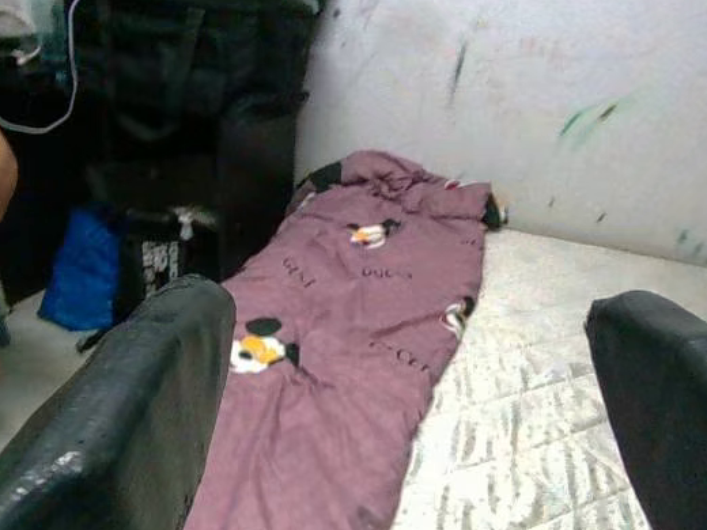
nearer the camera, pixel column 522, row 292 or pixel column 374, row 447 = pixel column 374, row 447
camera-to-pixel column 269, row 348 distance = 75 cm
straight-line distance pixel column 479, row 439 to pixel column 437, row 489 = 10 cm
